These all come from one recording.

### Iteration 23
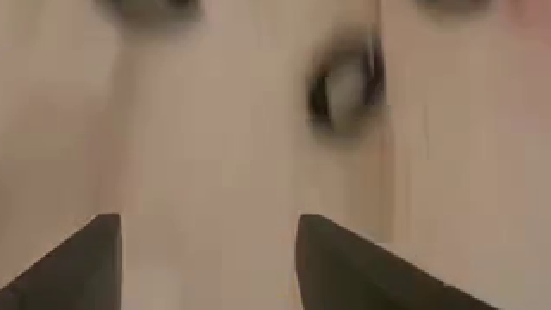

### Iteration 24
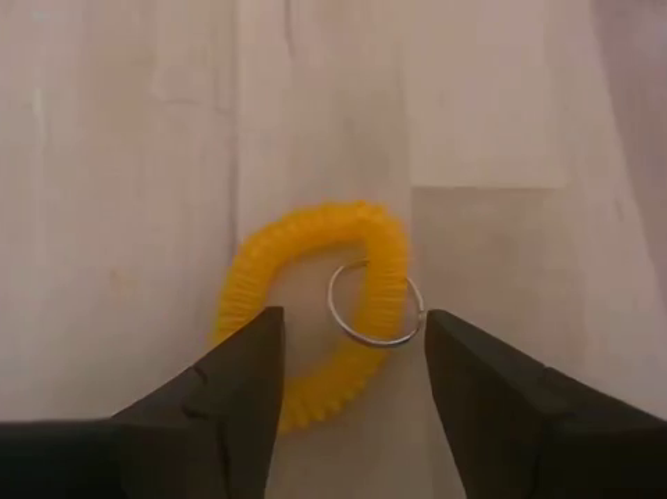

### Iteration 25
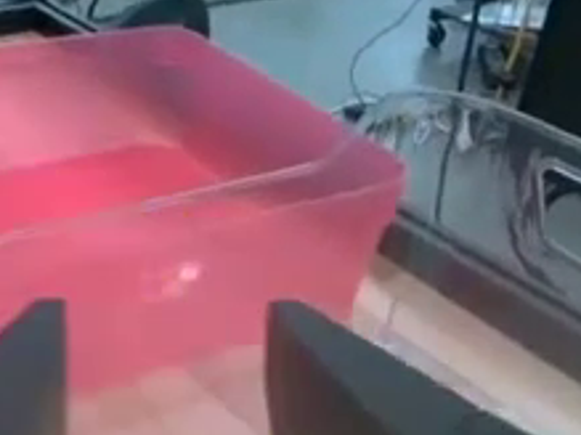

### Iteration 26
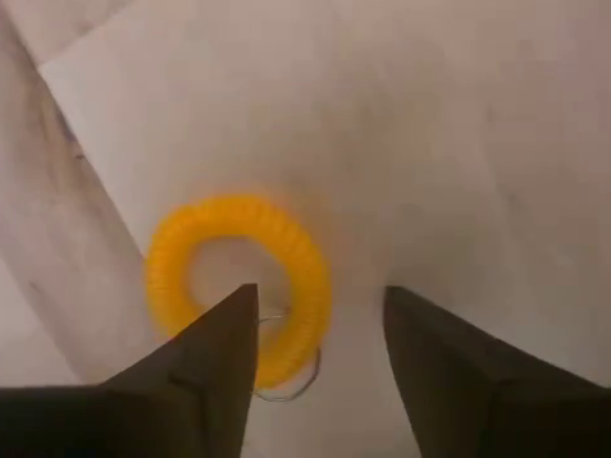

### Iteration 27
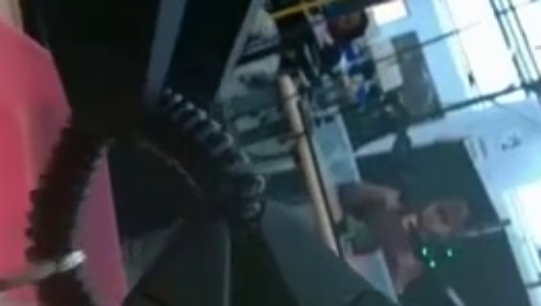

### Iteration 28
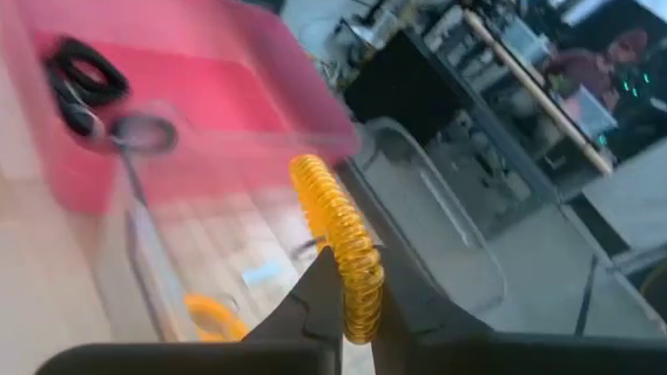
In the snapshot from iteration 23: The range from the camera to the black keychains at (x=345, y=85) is 11.7 in.
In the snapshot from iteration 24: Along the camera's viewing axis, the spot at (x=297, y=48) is 4.8 in out.
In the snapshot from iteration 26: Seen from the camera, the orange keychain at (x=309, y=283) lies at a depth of 4.2 in.
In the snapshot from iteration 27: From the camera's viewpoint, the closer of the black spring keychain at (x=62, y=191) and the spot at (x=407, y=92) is the black spring keychain at (x=62, y=191).
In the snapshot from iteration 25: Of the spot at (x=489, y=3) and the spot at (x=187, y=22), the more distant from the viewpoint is the spot at (x=489, y=3).
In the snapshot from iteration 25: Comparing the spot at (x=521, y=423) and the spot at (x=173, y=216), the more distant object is the spot at (x=521, y=423).
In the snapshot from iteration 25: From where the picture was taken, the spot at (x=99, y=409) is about 11.9 in away.
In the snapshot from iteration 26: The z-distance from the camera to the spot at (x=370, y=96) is 3.9 in.
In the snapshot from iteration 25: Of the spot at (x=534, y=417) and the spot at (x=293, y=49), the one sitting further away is the spot at (x=293, y=49).
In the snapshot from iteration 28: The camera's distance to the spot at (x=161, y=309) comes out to 5.7 in.
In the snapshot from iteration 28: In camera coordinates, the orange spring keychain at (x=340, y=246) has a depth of 3.7 in.
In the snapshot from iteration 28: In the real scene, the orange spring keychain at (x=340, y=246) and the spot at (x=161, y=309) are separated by 3.6 in, point to point.
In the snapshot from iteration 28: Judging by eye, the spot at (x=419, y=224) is 14.6 in from the camera.
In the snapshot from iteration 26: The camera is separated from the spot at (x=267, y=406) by 5.1 in.
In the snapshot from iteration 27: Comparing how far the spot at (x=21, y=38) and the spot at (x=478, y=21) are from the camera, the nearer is the spot at (x=21, y=38).
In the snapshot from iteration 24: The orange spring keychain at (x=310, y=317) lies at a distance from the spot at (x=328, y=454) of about 1.3 in.
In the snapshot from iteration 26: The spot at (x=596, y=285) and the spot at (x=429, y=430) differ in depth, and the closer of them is the spot at (x=429, y=430).
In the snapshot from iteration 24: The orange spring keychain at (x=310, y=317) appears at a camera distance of 4.4 in.
